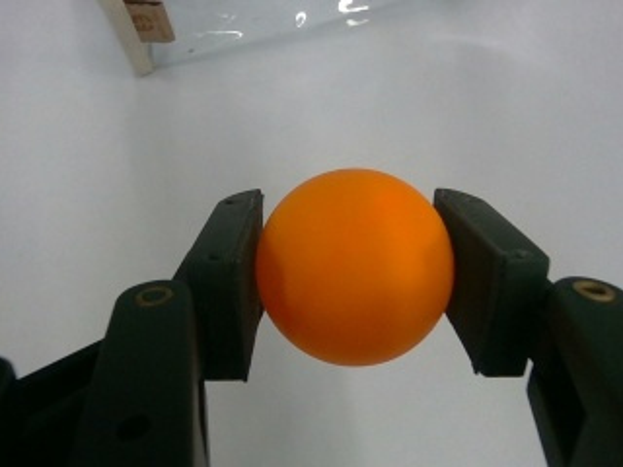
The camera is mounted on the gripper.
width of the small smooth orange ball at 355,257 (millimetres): 42
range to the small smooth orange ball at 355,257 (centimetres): 8
